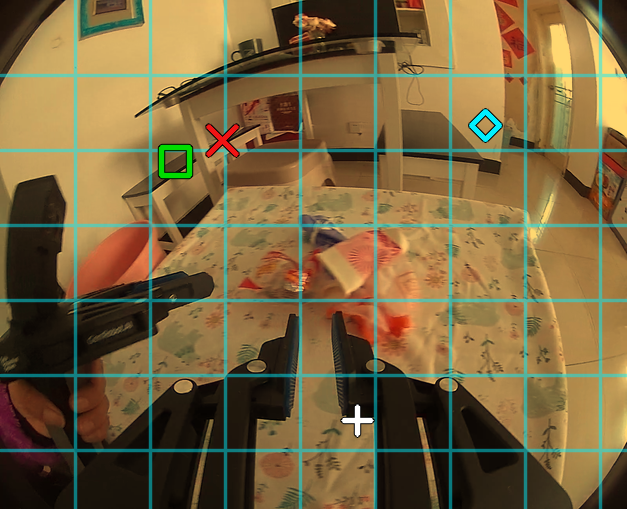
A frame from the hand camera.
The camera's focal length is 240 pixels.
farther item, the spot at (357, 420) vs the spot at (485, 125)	the spot at (485, 125)
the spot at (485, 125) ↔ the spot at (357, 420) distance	188.3 centimeters
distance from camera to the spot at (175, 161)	105.9 centimeters
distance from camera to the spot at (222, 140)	117.4 centimeters
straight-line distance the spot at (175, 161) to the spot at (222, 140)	29.1 centimeters
